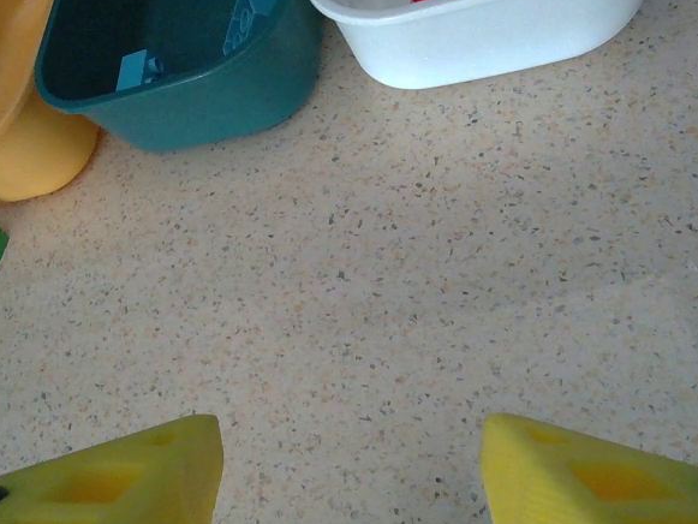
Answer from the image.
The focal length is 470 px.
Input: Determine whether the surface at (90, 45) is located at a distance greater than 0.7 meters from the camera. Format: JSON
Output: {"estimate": false}
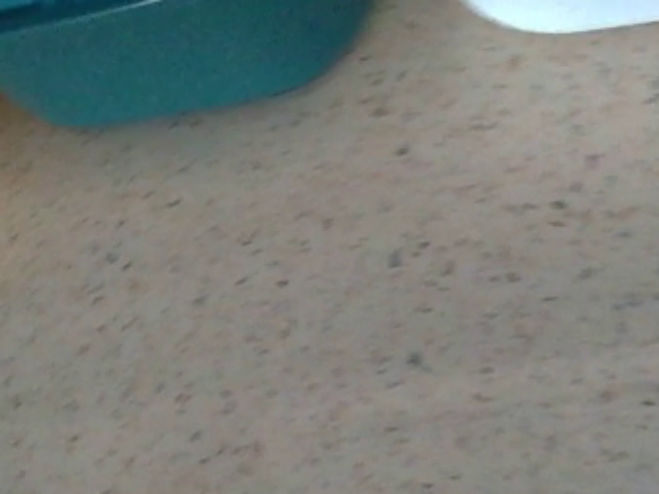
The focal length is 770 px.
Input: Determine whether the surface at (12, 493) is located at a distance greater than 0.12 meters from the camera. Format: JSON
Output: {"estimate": true}
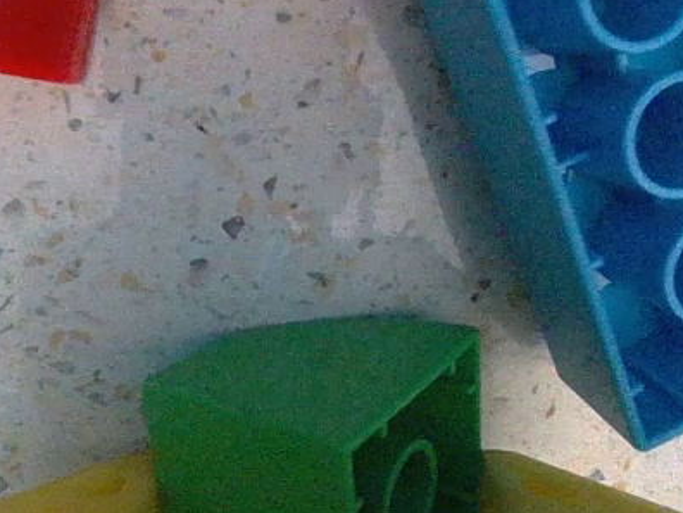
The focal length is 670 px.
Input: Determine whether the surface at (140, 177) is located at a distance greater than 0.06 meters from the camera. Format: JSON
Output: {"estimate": true}
